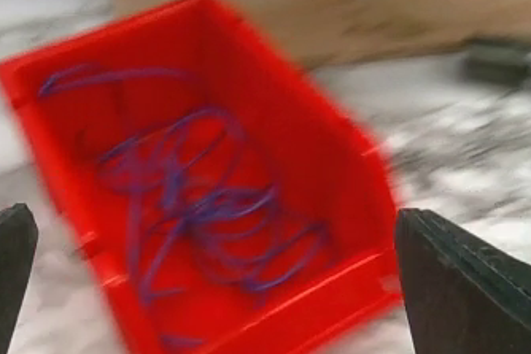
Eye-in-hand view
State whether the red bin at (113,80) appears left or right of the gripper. Left
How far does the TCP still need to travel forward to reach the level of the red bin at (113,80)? 15.2 cm
